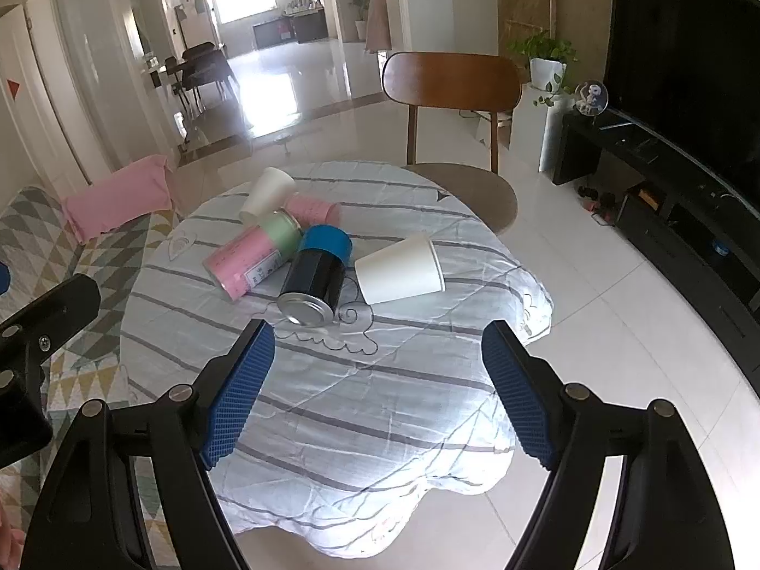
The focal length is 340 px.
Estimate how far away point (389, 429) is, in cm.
27.5
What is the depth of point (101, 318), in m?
0.822
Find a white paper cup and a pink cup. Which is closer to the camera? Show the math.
White paper cup: pixel (405, 269), depth ~ 35.2 cm
Pink cup: pixel (311, 210), depth ~ 44.9 cm
Depths: 35.2 < 44.9
Closer: white paper cup
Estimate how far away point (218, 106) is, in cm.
364.4
